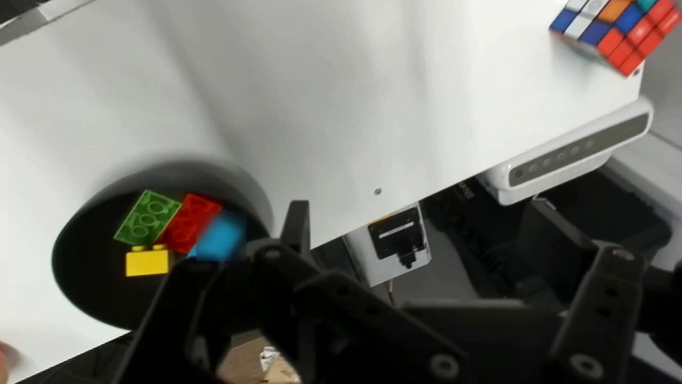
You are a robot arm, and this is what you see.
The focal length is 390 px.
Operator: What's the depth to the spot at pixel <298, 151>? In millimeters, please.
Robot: Depth: 351 mm.
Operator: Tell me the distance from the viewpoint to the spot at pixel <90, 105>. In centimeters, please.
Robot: About 29.1 cm from the camera.
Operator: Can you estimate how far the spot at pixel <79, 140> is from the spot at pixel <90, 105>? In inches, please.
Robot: 1.2 in or so.
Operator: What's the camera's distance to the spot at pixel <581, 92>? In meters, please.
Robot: Estimated at 0.390 m.
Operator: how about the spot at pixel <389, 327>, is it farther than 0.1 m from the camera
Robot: no
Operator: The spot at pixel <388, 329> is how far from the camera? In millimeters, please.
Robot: Estimated at 76 mm.
